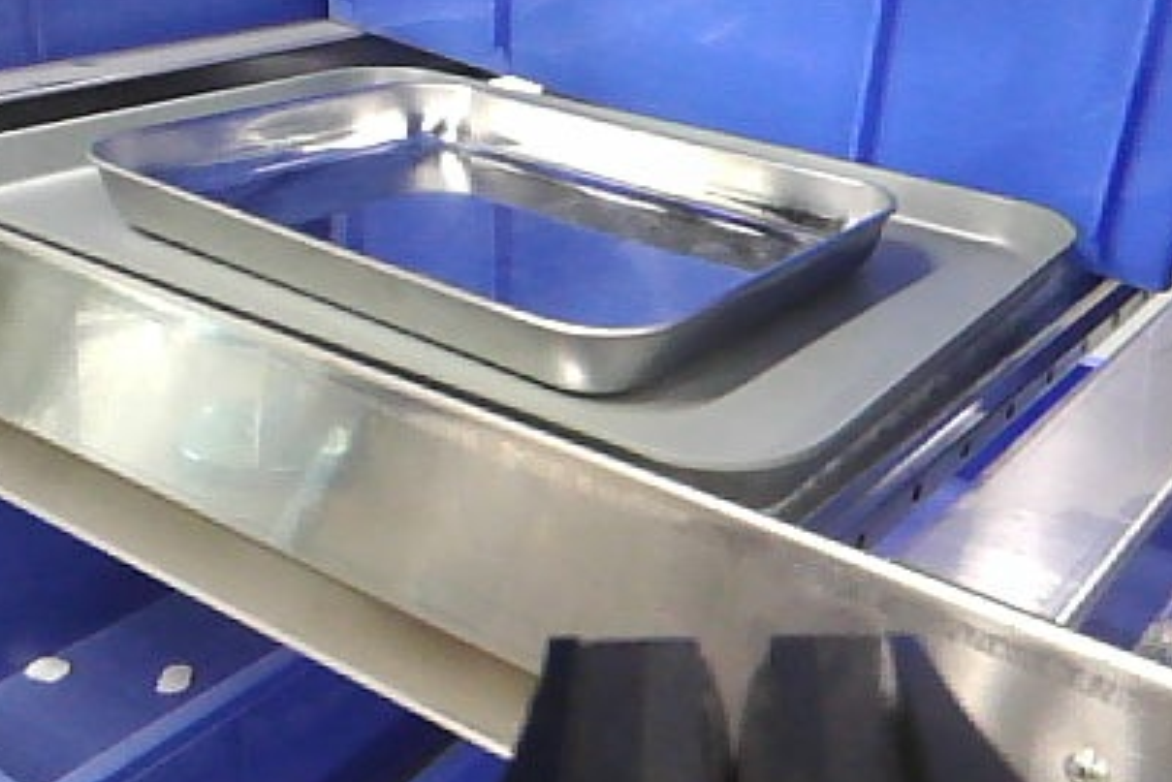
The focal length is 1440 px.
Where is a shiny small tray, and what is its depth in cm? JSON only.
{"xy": [417, 184], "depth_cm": 56.4}
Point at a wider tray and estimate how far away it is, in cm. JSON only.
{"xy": [966, 277], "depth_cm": 49.0}
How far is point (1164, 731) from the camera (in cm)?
26.2
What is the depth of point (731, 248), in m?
0.523
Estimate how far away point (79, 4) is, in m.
0.643
